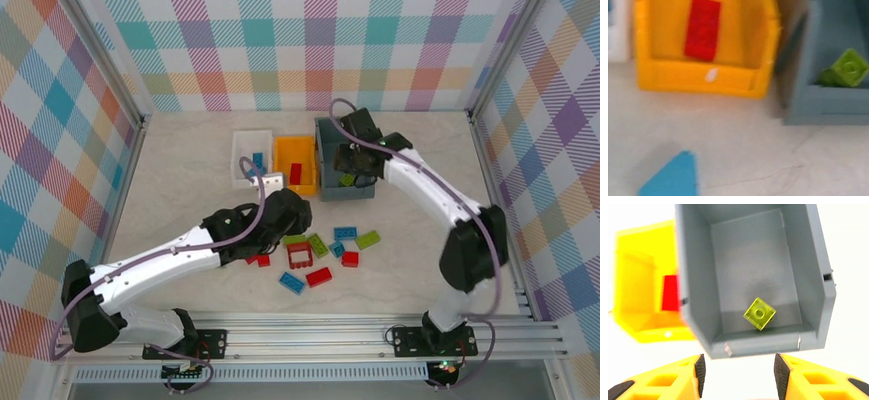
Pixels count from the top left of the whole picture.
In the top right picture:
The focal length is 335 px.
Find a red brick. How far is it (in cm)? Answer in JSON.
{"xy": [702, 27], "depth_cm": 33.9}
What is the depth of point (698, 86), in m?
0.305
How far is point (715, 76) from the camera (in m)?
0.306
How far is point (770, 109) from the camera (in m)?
0.361
